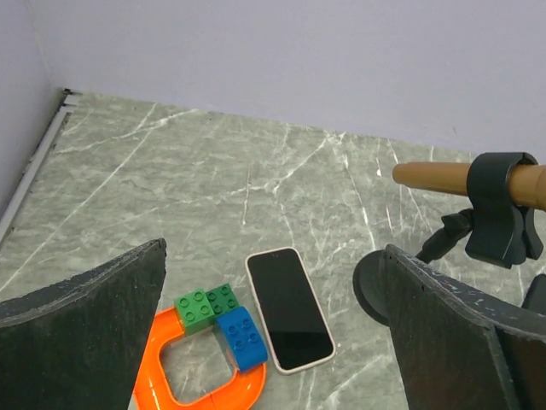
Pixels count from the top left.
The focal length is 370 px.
From the image, the width of the phone at 301,342 is estimated at 7.4 cm.
The estimated length of the phone at 301,342 is 15.0 cm.
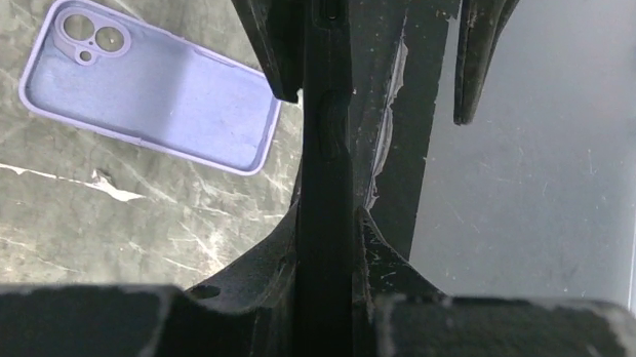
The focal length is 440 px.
From the image, the width of the lilac case at 135,86 is estimated at 7.8 cm.
